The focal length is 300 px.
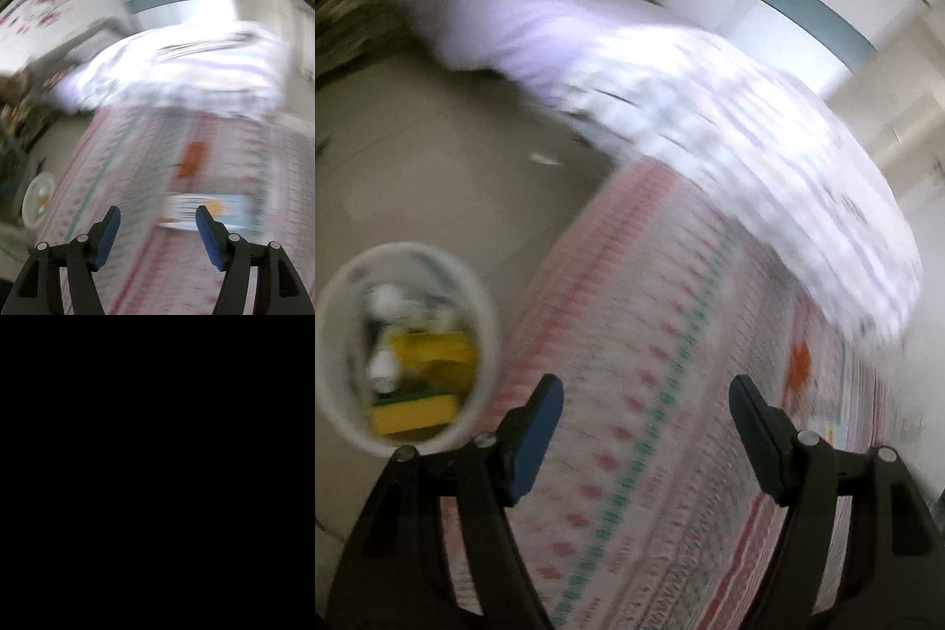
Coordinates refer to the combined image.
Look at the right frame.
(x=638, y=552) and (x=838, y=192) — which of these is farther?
(x=838, y=192)

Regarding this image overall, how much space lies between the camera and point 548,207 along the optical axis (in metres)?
0.648

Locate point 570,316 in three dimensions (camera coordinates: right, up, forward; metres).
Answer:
(-0.050, -0.001, 0.247)

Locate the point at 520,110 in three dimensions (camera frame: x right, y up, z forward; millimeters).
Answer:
(-355, 638, 727)

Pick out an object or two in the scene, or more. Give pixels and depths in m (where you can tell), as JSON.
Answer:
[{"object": "white bin", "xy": [401, 344]}, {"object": "patterned bed cover", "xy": [657, 388], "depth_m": 0.257}, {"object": "white bedding", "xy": [731, 160], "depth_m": 0.333}]

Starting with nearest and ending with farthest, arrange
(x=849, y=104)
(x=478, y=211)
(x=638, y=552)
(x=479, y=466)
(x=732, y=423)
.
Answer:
(x=479, y=466)
(x=638, y=552)
(x=732, y=423)
(x=478, y=211)
(x=849, y=104)

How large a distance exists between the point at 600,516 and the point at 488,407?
11.9cm

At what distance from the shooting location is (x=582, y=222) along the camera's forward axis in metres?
0.290

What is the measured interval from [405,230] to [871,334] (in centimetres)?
88.5

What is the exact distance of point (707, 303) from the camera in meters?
0.321

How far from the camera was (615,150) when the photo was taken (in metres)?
0.450

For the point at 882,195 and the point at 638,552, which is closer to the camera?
the point at 638,552

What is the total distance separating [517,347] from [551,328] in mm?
32

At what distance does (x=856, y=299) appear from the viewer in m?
0.340

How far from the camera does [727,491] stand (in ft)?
0.804

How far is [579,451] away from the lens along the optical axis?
20.8 cm

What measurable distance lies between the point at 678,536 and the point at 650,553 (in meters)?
0.030

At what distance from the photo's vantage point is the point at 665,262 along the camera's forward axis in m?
0.315
